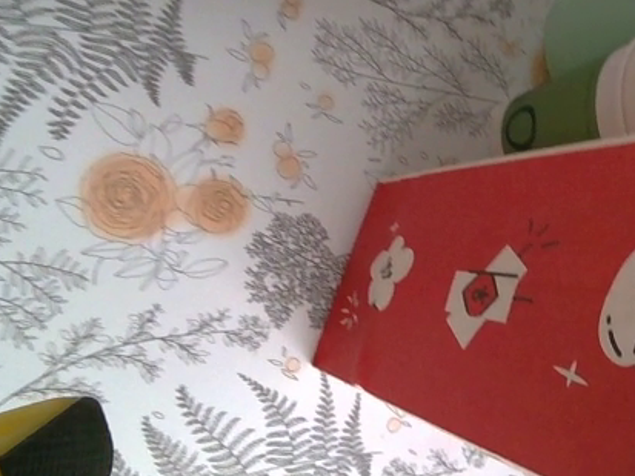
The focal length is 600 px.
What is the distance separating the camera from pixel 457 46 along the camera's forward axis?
36.6 cm

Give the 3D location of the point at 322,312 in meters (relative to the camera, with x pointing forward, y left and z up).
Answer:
(0.326, -0.003, -0.040)

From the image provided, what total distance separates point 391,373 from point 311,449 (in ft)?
0.300

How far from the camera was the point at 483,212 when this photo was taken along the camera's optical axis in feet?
0.767

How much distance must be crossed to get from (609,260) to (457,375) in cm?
7.3

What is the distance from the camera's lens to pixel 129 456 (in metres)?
0.286

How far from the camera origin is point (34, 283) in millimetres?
270

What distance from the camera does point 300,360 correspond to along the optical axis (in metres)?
0.321

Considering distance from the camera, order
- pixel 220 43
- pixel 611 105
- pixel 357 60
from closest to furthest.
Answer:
pixel 611 105 → pixel 220 43 → pixel 357 60

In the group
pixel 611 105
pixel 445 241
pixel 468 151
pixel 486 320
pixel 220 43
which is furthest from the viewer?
pixel 468 151

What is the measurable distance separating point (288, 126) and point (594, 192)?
17.5cm

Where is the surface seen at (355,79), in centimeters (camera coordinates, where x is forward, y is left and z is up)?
(33.6, -2.2, 9.0)

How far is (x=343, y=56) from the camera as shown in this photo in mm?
332

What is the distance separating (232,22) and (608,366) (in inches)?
9.47

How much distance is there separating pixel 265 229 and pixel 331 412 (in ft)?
0.344

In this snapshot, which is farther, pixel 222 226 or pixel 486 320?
pixel 222 226

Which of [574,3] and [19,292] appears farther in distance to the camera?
[574,3]

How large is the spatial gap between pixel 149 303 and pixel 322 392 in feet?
0.335

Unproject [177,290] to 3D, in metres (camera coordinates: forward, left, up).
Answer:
(0.295, 0.065, -0.025)

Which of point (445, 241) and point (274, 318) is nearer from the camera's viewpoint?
point (445, 241)

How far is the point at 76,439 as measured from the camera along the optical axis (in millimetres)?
93

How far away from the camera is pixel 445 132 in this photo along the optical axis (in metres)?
0.361

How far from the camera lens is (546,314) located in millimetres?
187
